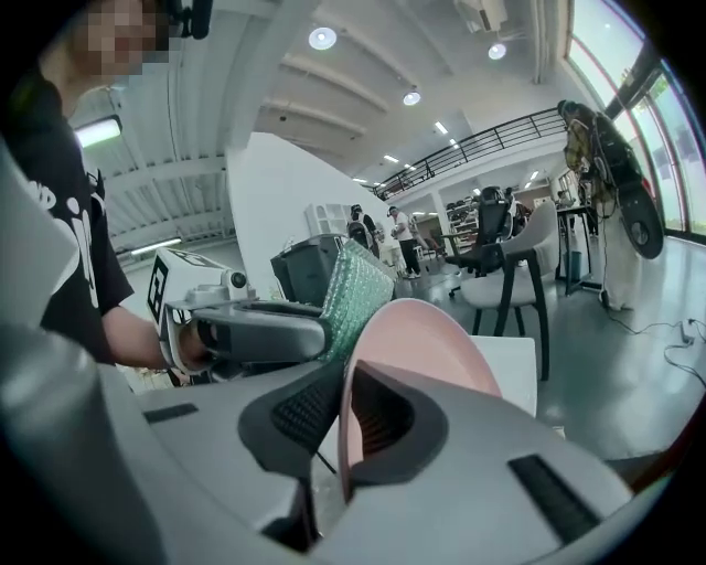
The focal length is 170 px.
Q1. At what distance from the camera does the spot at pixel (451, 216) appear?
A1. 4.7 m

Q2. How much distance separates the camera from the spot at pixel (442, 191)?
A2. 4.7 m

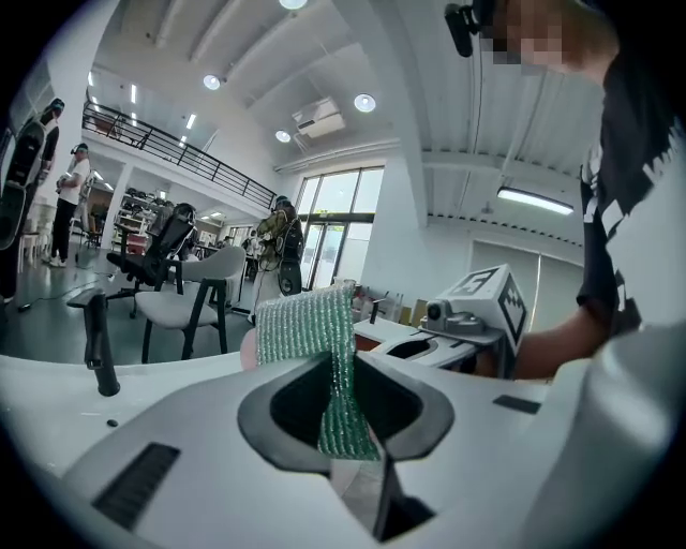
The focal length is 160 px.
Q3. At what distance from the camera does the spot at pixel (238, 193) appear?
A3. 4.7 m

Q4. How much distance separates the camera from the spot at pixel (330, 195)?
A4. 5.1 m

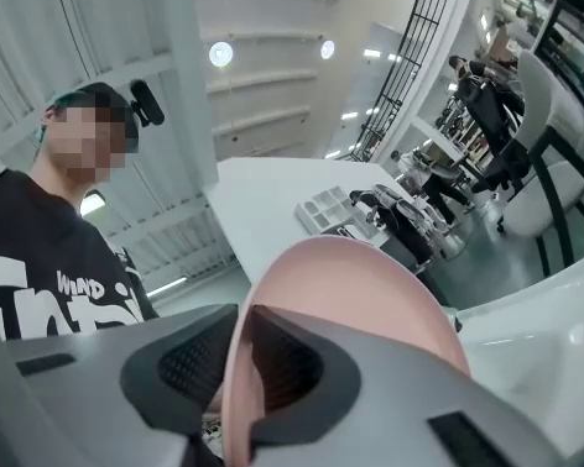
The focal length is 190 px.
Q5. At what distance from the camera does the spot at pixel (157, 134) appear?
A5. 1.3 m

Q6. How much distance separates the camera from the spot at pixel (312, 90)?
A6. 5.3 m

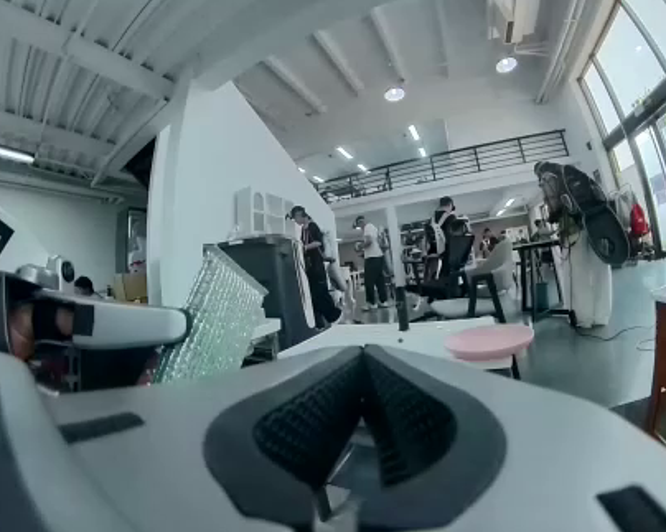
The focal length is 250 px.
Q7. At what distance from the camera does the spot at pixel (554, 343) appear?
A7. 1.4 m

Q8. How much distance separates the camera from the spot at pixel (221, 23)?
A8. 1.2 m

